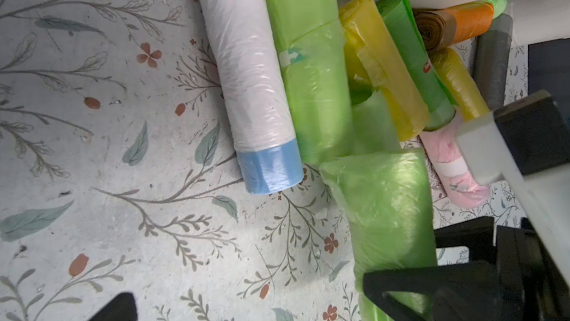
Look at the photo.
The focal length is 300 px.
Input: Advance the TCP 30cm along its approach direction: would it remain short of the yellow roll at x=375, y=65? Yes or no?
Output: no
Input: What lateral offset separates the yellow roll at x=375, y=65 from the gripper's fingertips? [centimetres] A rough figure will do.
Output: right by 8cm
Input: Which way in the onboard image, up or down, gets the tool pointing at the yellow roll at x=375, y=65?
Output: up
